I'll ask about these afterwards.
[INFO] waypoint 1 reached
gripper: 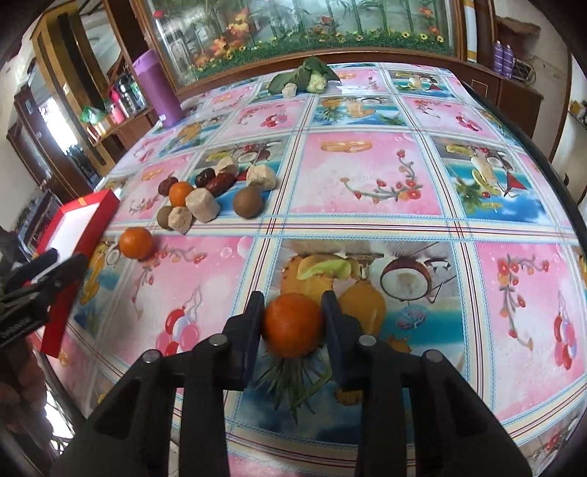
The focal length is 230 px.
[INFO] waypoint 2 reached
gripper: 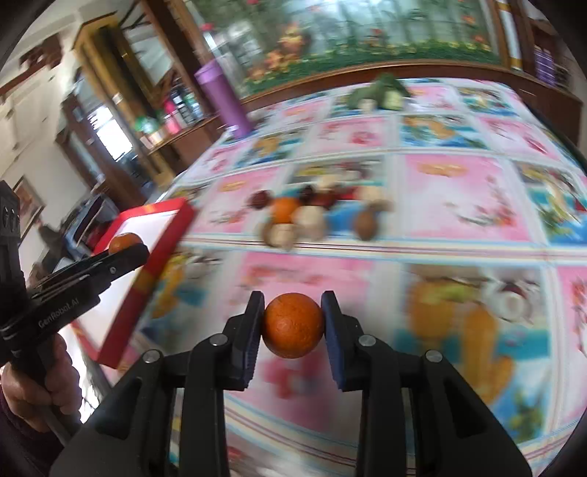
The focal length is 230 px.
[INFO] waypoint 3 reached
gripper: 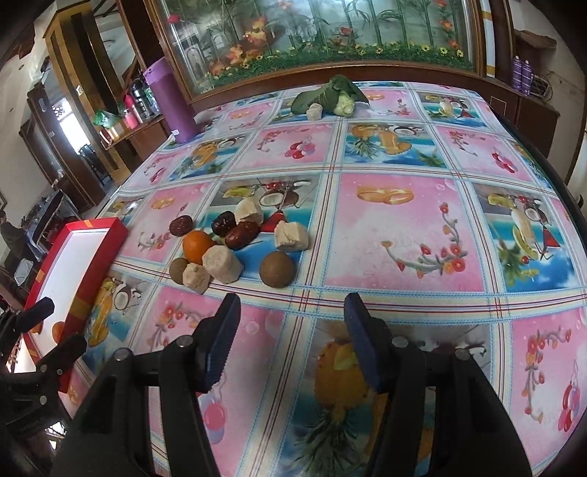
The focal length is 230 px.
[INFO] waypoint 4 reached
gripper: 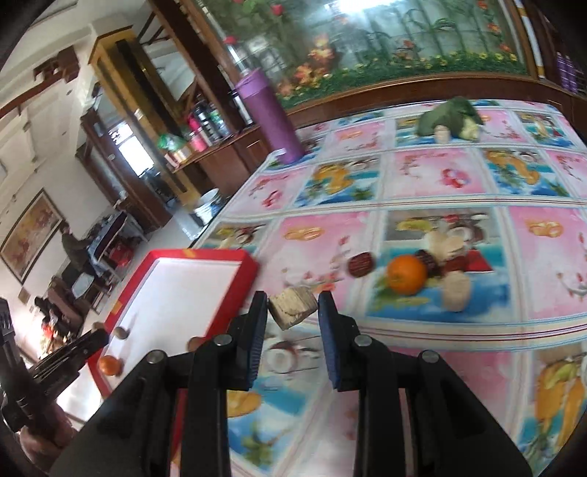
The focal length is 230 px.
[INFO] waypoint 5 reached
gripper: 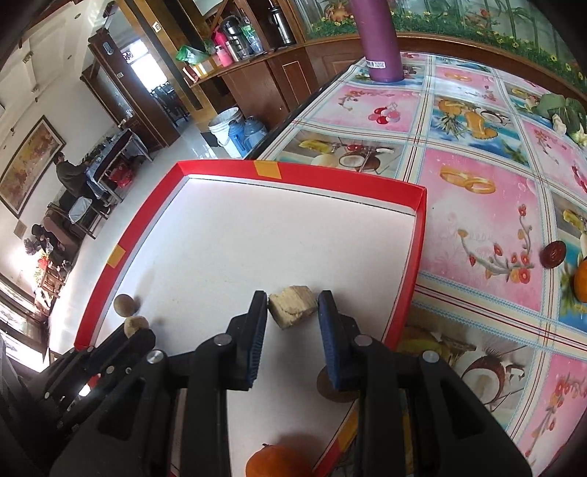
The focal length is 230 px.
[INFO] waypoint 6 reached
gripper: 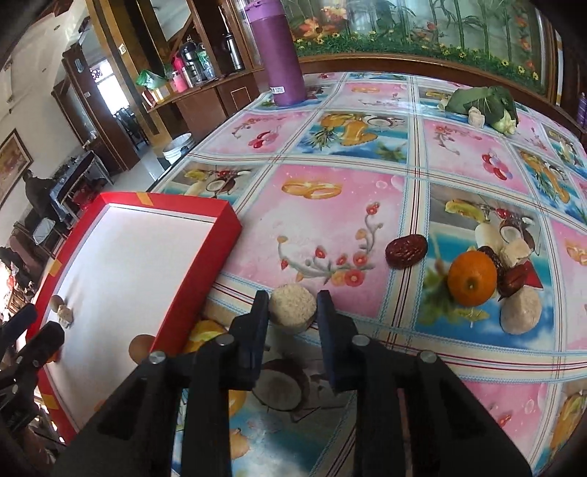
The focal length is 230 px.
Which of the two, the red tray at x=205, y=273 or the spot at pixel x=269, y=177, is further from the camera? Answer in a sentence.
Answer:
Comparing the spot at pixel x=269, y=177 and the red tray at x=205, y=273, the more distant object is the spot at pixel x=269, y=177.
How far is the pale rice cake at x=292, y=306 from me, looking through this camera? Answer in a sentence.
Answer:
The depth of the pale rice cake at x=292, y=306 is 4.6 inches.
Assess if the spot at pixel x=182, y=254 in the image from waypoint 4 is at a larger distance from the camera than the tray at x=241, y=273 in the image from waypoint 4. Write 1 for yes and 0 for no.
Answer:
1
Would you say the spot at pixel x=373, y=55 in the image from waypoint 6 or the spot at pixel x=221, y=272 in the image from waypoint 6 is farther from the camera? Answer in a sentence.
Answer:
Comparing the spot at pixel x=373, y=55 in the image from waypoint 6 with the spot at pixel x=221, y=272 in the image from waypoint 6, the object at greater depth is the spot at pixel x=373, y=55 in the image from waypoint 6.
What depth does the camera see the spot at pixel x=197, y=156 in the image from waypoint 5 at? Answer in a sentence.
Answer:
The distance from the camera to the spot at pixel x=197, y=156 in the image from waypoint 5 is 86.1 inches.
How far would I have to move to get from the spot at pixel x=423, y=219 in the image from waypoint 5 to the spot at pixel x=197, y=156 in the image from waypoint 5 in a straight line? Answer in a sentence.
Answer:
A string stretched from the spot at pixel x=423, y=219 in the image from waypoint 5 to the spot at pixel x=197, y=156 in the image from waypoint 5 would measure 99.1 inches.
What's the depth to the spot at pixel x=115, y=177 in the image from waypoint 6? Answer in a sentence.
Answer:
By my estimate, the spot at pixel x=115, y=177 in the image from waypoint 6 is 110.7 inches from the camera.
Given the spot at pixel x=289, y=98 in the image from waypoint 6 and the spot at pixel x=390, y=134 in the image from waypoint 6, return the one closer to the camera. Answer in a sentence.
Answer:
Measured from the camera, the closer of the spot at pixel x=289, y=98 in the image from waypoint 6 and the spot at pixel x=390, y=134 in the image from waypoint 6 is the spot at pixel x=390, y=134 in the image from waypoint 6.
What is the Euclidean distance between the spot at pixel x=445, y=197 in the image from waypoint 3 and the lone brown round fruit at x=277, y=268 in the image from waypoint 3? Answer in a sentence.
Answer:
The Euclidean distance from the spot at pixel x=445, y=197 in the image from waypoint 3 to the lone brown round fruit at x=277, y=268 in the image from waypoint 3 measures 6.6 inches.
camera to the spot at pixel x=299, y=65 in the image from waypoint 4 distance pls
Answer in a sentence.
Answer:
The spot at pixel x=299, y=65 in the image from waypoint 4 sits 39.6 inches from the camera.
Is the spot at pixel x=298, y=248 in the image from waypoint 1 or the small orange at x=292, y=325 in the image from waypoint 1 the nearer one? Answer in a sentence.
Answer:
Looking at the spot at pixel x=298, y=248 in the image from waypoint 1 and the small orange at x=292, y=325 in the image from waypoint 1, what sits nearer the lens is the small orange at x=292, y=325 in the image from waypoint 1.
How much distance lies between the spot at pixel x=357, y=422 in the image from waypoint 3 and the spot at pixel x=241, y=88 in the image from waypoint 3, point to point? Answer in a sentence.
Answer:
From the spot at pixel x=357, y=422 in the image from waypoint 3 to the spot at pixel x=241, y=88 in the image from waypoint 3 it is 56.4 inches.
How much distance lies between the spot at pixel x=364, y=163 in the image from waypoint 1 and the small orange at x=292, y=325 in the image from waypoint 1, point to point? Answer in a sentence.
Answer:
In the real scene, the spot at pixel x=364, y=163 in the image from waypoint 1 and the small orange at x=292, y=325 in the image from waypoint 1 are separated by 6.4 inches, point to point.
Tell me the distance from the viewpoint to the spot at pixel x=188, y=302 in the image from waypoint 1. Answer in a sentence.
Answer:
From where the picture was taken, the spot at pixel x=188, y=302 in the image from waypoint 1 is about 5.8 inches away.
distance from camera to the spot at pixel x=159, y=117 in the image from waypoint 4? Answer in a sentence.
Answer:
The depth at the spot at pixel x=159, y=117 in the image from waypoint 4 is 63.6 inches.
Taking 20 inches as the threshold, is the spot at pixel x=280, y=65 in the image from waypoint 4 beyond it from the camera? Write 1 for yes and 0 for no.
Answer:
1
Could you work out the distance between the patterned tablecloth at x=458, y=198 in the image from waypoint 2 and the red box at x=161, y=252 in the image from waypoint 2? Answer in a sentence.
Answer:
The distance separating the patterned tablecloth at x=458, y=198 in the image from waypoint 2 and the red box at x=161, y=252 in the image from waypoint 2 is roughly 13.4 inches.
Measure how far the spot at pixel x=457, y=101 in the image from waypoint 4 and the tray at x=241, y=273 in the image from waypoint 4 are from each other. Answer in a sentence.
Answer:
A straight line from the spot at pixel x=457, y=101 in the image from waypoint 4 to the tray at x=241, y=273 in the image from waypoint 4 would be 16.3 inches long.
